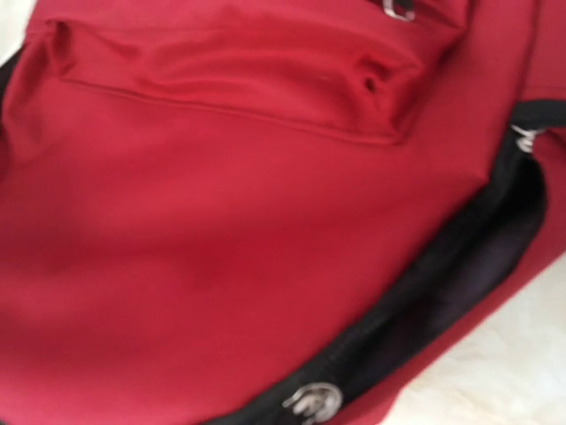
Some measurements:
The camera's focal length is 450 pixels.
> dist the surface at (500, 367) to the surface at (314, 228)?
Approximately 0.123 m
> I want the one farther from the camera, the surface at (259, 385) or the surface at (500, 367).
The surface at (500, 367)
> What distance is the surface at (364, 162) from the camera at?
Approximately 0.178 m
